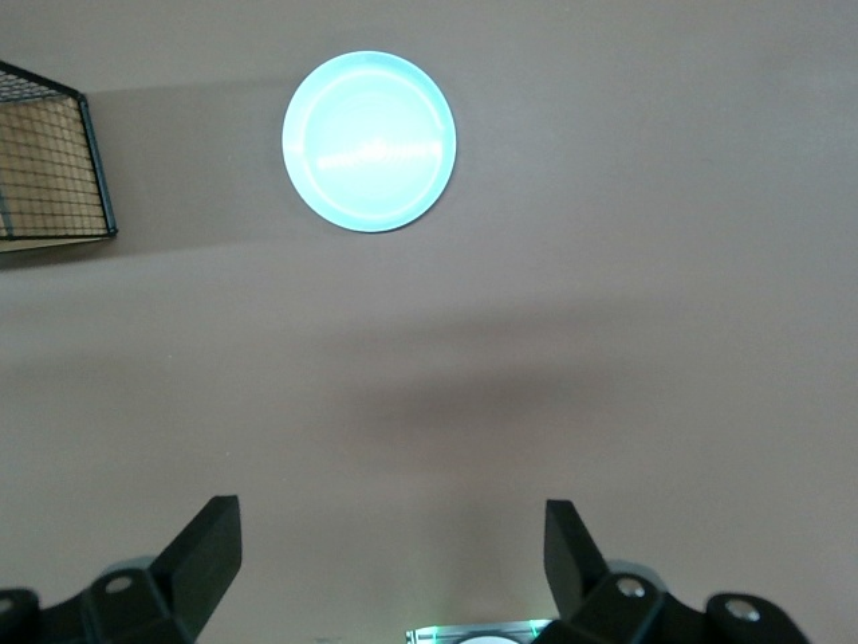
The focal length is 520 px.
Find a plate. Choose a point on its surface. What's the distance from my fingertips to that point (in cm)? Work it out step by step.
Where the fingertips would meet: pixel (398, 513), depth: about 16.4 cm
Plate: pixel (368, 121), depth: about 56.4 cm
Ahead = object depth - fingertip depth = 56.4 - 16.4 = 40.0 cm
Right of the fingertips: about -5.9 cm
Down from the fingertips: about -28.0 cm
Total distance = sqrt(ahead^2 + right^2 + down^2) = sqrt(40.0^2 + (-5.9)^2 + (-28.0)^2) = 49.2 cm
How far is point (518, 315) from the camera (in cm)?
60.7
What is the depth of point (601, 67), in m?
0.553
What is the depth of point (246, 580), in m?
0.684
